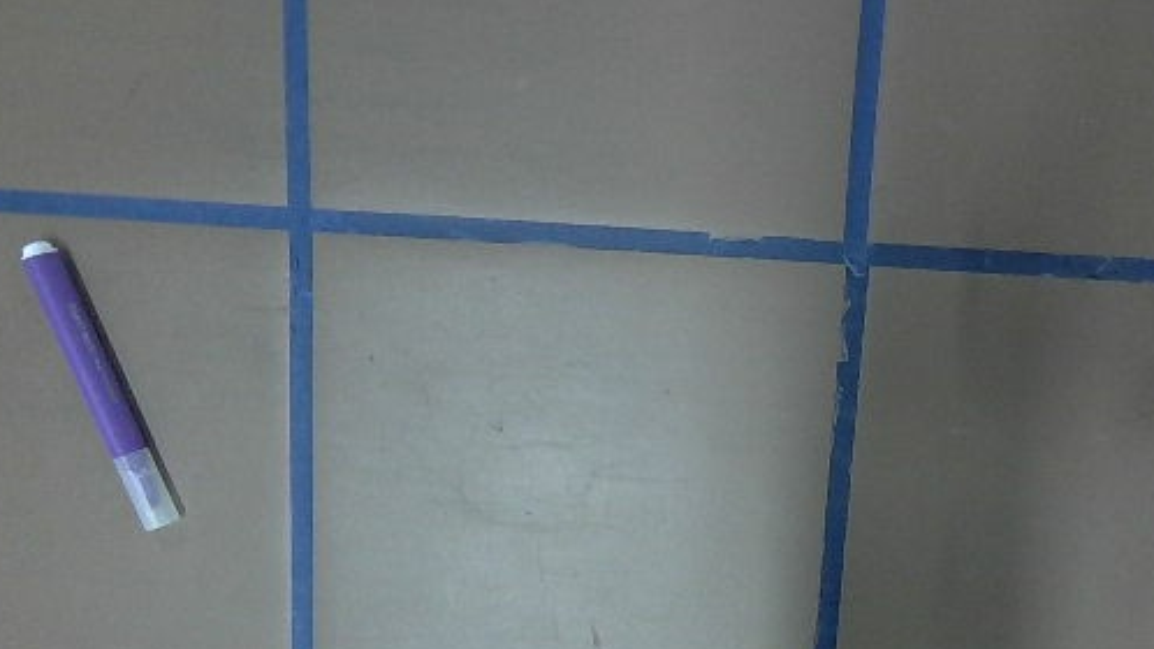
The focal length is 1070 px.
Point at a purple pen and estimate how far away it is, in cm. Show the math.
Pixel: (49, 274)
Opposite edges: (35, 241), (166, 525)
Size in the image = sqrt((166 - 35)^2 + (525 - 241)^2) = 313 px
Actual size: about 13.4 cm
Distance from the camera = focal length * actual size / size in the image = 1070 * 13.4 / 313 = 45.8 cm
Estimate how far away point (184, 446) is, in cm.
48.5
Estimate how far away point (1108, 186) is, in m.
0.450
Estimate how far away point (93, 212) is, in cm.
46.7
